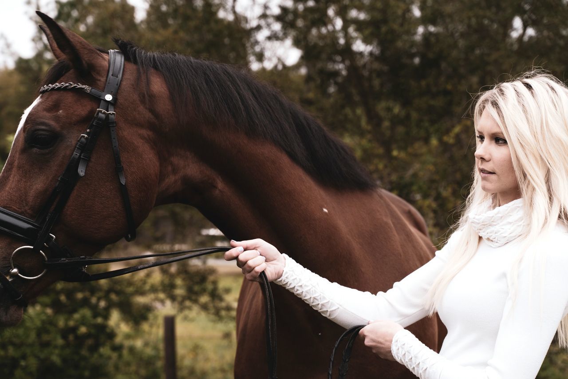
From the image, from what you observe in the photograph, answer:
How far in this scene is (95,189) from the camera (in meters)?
1.97

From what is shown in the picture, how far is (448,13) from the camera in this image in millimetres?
5859

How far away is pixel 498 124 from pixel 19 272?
5.98ft

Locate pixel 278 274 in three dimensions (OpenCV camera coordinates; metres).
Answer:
(-0.02, 0.34, 2.03)

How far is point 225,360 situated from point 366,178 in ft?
19.5

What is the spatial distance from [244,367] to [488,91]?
175cm

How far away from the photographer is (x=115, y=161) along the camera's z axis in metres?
1.97

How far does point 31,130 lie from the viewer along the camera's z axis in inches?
75.5

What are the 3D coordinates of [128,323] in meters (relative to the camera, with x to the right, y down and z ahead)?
(-2.15, 1.84, 6.99)

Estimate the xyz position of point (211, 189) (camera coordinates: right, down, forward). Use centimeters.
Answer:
(-30, 0, 214)

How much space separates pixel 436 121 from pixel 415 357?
503 centimetres

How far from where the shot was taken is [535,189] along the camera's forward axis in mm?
1659

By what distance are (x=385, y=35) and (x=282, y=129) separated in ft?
14.3

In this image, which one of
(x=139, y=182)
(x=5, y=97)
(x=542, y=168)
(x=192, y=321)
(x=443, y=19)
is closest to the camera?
(x=542, y=168)

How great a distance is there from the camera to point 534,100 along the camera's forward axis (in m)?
1.70

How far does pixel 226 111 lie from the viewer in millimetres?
2146

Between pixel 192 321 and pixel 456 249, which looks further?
pixel 192 321

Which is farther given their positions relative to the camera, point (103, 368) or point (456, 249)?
point (103, 368)

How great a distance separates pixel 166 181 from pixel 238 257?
45 cm

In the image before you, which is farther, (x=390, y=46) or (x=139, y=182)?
(x=390, y=46)

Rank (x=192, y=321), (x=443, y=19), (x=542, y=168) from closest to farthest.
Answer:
(x=542, y=168)
(x=443, y=19)
(x=192, y=321)

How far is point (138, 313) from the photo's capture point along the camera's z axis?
6984 mm

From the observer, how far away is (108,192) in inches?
77.8
